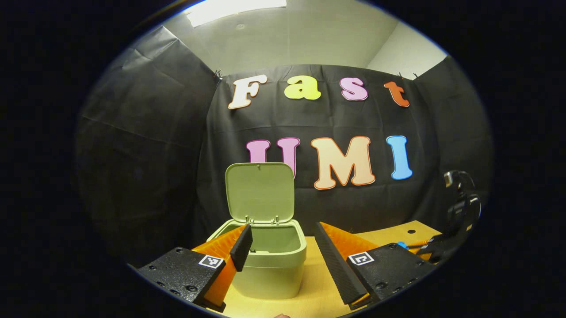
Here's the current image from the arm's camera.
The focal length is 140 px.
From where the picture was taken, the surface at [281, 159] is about 75.9cm away.
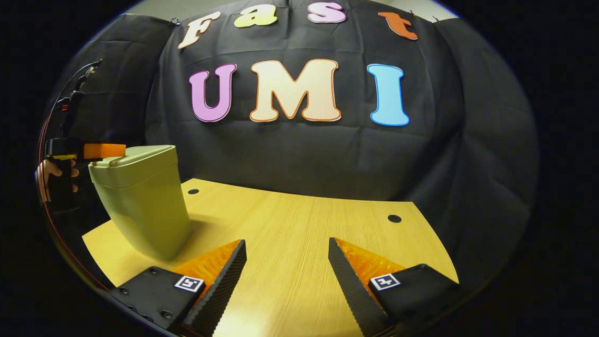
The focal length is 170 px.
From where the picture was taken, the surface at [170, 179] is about 32.4cm away.
